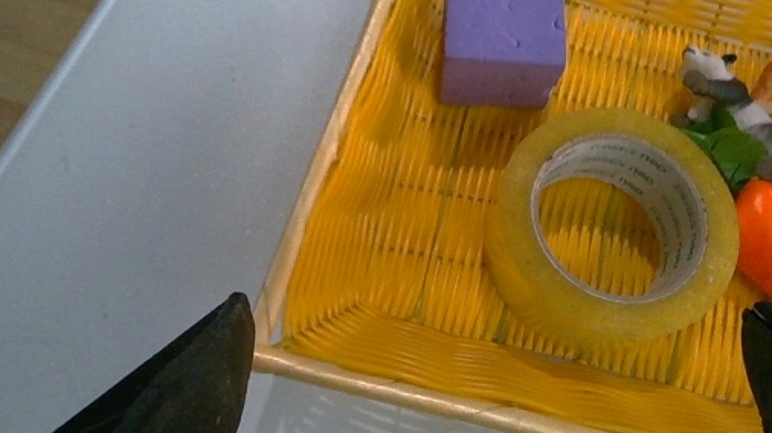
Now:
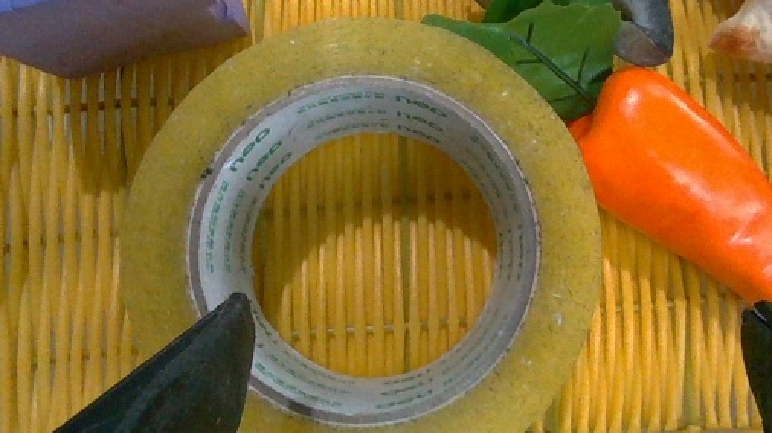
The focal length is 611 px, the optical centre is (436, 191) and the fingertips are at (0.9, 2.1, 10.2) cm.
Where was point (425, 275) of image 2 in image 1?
[612, 265]
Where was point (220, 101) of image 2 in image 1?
[562, 128]
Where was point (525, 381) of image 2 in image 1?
[689, 303]
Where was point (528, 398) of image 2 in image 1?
[689, 311]
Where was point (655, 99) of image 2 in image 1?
out of view
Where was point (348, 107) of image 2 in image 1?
[609, 155]
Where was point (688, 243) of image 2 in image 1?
out of view
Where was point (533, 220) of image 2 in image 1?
[705, 229]
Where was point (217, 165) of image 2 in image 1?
[555, 156]
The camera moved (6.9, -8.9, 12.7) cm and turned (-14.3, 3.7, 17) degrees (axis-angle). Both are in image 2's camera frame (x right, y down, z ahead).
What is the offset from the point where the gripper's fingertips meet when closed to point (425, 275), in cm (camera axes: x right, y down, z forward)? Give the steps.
In image 1: (612, 265)
Lens distortion: small
Without the rotation = (612, 265) rotated by (14.3, -3.7, -17) degrees = (563, 65)
Parallax in y = 65 - 275 = -210 px
Pixels from centre = 65 - 191 = -126 px
Depth = (focal length * move down - pixels from centre * move ahead) / parallax = (611 * (-8.9) - (-126) * 12.7) / (-210) = (-5437.9 - (-1600.2)) / (-210) = -3837.7 / (-210) = 18.3 cm
Right of the camera = (x - centre x) * depth / focal length = (425 - 436) * 18.3 / 611 = -0.3 cm
Down from the camera = (y - centre y) * depth / focal length = (275 - 191) * 18.3 / 611 = 2.5 cm
From the fingertips = (right, down, depth) - fingertips = (-0.3, 2.5, 18.3) - (0.9, 2.1, 10.2) = (-1.2, 0.4, 8.1) cm
Would the fingertips close on that exact spot? no
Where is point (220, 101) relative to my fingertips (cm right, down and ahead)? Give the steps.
In image 1: (562, 128)
Lens distortion: small
Without the rotation = (562, 128) rotated by (14.3, -3.7, -17) degrees = (480, -61)
Parallax in x = 480 - 220 = 260 px
Pixels from centre = 480 - 436 = 44 px
Depth = (focal length * move right - pixels from centre * move ahead) / parallax = (611 * 6.9 - 44 * 12.7) / 260 = (4215.9 - 558.8) / 260 = 3657.1 / 260 = 14.1 cm
Right of the camera = (x - centre x) * depth / focal length = (220 - 436) * 14.1 / 611 = -5.0 cm
Down from the camera = (y - centre y) * depth / focal length = (101 - 191) * 14.1 / 611 = -2.1 cm
From the fingertips = (right, down, depth) - fingertips = (-5.0, -2.1, 14.1) - (0.9, 2.1, 10.2) = (-5.9, -4.2, 3.9) cm
Would the fingertips close on that exact spot? no
